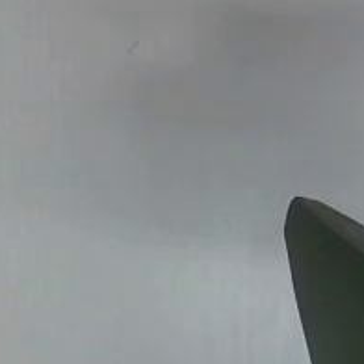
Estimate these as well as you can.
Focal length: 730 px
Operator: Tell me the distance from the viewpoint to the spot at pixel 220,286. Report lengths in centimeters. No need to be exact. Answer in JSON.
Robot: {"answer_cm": 29}
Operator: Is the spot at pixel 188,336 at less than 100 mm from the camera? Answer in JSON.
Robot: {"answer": false}
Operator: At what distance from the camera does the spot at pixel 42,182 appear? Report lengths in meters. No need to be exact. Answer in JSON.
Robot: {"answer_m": 0.30}
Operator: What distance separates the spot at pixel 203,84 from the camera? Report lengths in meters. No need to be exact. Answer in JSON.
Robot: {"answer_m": 0.28}
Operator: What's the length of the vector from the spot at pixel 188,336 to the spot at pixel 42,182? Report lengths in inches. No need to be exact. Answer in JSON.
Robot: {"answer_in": 3}
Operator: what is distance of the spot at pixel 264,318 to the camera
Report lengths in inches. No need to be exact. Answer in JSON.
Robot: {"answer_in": 11}
